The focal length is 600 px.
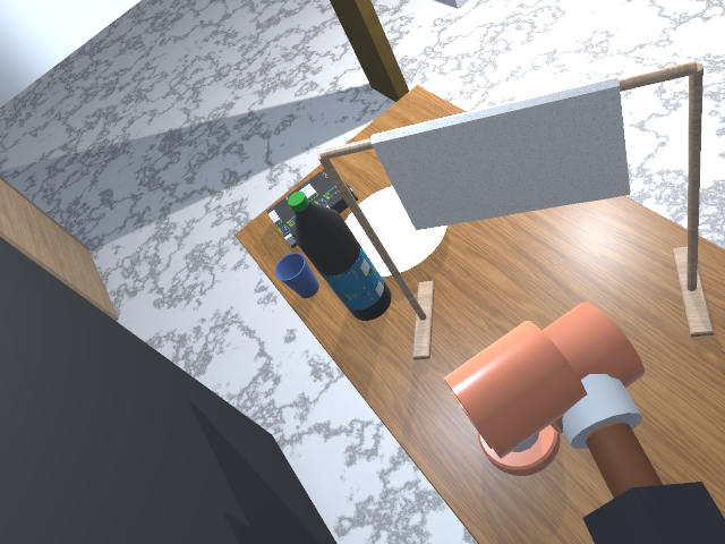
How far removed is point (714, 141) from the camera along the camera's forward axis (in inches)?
76.97

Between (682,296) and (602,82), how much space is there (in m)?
0.441

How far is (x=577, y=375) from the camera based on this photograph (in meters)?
0.525

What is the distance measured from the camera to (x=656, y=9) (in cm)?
241.4

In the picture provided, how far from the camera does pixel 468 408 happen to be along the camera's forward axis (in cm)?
52.8

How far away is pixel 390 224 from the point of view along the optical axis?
4.188 feet

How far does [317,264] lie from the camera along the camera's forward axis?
102.8 cm

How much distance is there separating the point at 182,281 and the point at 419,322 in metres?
1.762

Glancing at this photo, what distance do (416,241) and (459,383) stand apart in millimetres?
694

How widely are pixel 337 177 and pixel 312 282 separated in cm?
44.6

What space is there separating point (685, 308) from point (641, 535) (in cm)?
55.6

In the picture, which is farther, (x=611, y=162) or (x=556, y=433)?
(x=556, y=433)

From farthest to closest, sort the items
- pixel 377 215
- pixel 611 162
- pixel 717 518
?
pixel 377 215 → pixel 611 162 → pixel 717 518

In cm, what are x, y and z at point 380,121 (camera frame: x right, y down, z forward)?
(4.4, -37.3, 150.0)

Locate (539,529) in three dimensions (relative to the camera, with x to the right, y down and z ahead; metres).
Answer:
(0.245, 0.356, 0.834)

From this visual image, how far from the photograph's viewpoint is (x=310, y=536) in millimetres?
1523

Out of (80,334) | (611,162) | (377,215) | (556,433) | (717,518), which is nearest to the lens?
(717,518)

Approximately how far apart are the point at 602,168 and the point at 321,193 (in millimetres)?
755

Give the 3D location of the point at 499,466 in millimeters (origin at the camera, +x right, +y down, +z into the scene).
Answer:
(199, 283, 878)

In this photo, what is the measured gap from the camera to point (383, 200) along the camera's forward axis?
1314 millimetres

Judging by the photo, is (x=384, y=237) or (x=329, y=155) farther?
(x=384, y=237)

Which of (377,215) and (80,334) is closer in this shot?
(80,334)

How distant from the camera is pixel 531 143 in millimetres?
721
